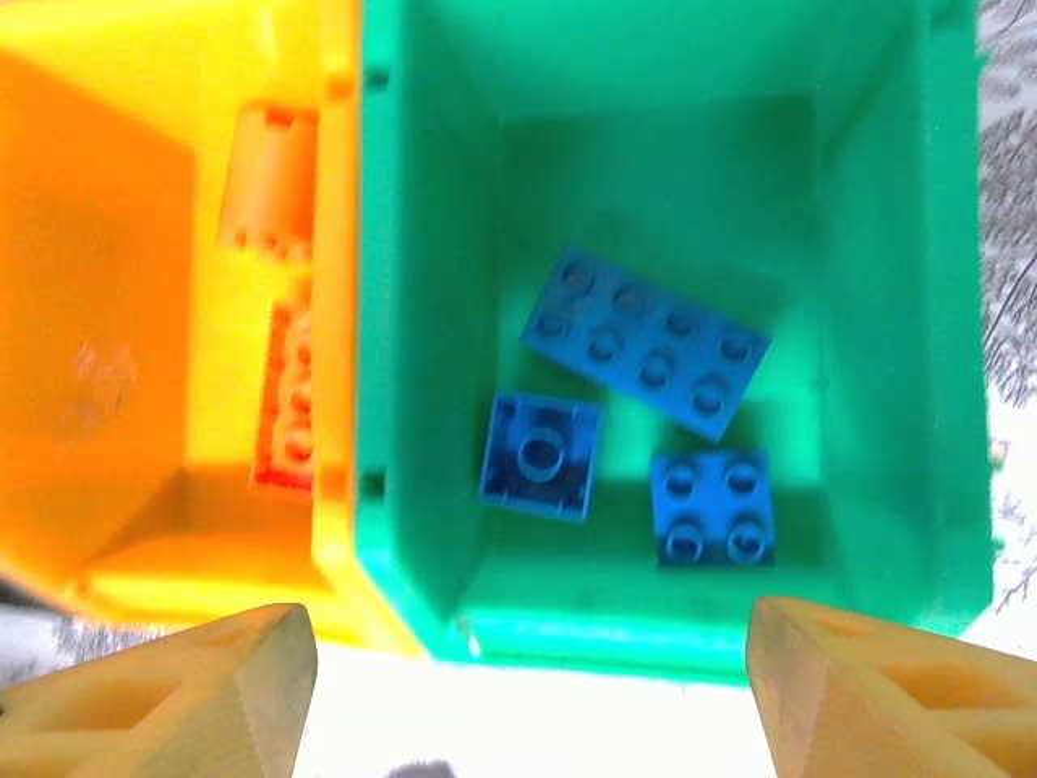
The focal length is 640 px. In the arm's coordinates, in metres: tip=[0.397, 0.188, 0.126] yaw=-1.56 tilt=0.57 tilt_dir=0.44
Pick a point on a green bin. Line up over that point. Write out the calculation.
Green bin: at (648, 623)
Where the gripper would land: (615, 525)
Gap right in the picture ≈ 0.012 m
Gap up in the picture ≈ -0.017 m
Picture right, in the arm's axes = (cos(yaw), sin(yaw)) = (cos(-1.56), sin(-1.56)) = (0.011, -1.000)
Picture up, in the arm's axes = (-sin(yaw), cos(yaw)) = (1.000, 0.011)
Move = gap right × picture right + gap up × picture up = 0.012 × (0.011, -1.000) + (-0.017) × (1.000, 0.011) = (-0.017, -0.012) m
Goal = tip + move = (0.397, 0.188) + (-0.017, -0.012) = (0.380, 0.176) m
Distance to move = √((-0.017)² + (-0.012)²) = 0.021 m
Lined up before the move (within 0.02 m)? 0.021 ≥ 0.02, so no
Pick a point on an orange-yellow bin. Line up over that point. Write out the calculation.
Orange-yellow bin: at (98, 243)
Where the gripper would land: (615, 525)
Gap right in the picture ≈ -0.156 m
Gap up in the picture ≈ 0.091 m
Picture right, in the arm's axes = (cos(yaw), sin(yaw)) = (cos(-1.56), sin(-1.56)) = (0.011, -1.000)
Picture up, in the arm's axes = (-sin(yaw), cos(yaw)) = (1.000, 0.011)
Move = gap right × picture right + gap up × picture up = -0.156 × (0.011, -1.000) + 0.091 × (1.000, 0.011) = (0.089, 0.157) m
Goal = tip + move = (0.397, 0.188) + (0.089, 0.157) = (0.486, 0.345) m
Distance to move = √(0.089² + 0.157²) = 0.180 m
Lined up before the move (within 0.02 m)? 0.180 ≥ 0.02, so no
